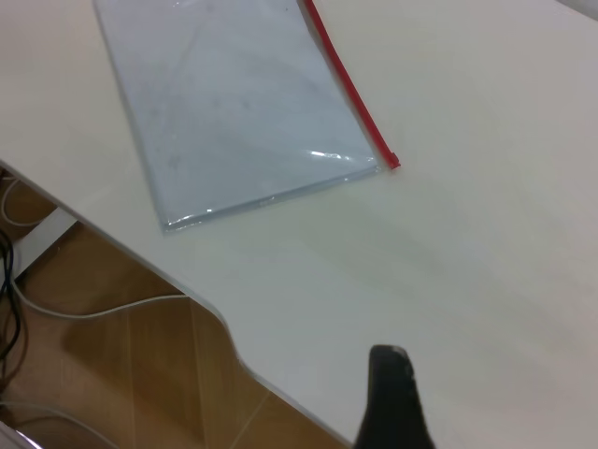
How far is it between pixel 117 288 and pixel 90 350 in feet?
0.488

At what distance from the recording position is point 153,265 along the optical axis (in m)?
0.494

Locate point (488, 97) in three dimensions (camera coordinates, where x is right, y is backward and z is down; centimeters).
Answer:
(20.9, -61.7, -14.2)

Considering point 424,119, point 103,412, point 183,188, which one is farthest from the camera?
point 103,412

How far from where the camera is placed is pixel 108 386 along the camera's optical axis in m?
1.212

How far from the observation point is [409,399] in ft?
0.330

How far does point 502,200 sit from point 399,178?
0.333ft

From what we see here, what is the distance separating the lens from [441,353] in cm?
47.9

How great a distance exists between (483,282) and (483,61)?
27.3cm

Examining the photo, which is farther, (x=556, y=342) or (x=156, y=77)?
(x=156, y=77)

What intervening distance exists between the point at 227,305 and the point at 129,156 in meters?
0.178

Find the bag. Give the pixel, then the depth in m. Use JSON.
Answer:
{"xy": [234, 102], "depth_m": 0.583}

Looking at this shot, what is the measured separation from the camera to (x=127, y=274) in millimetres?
1331

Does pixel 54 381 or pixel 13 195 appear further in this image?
pixel 13 195

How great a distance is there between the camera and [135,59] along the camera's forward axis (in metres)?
0.598

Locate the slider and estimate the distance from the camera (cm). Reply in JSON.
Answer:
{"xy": [392, 163], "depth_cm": 56.4}

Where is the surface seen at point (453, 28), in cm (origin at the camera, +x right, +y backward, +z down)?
(18.5, -66.2, -23.2)

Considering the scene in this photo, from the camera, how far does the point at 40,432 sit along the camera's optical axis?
1.163m

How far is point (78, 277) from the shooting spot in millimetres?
1321
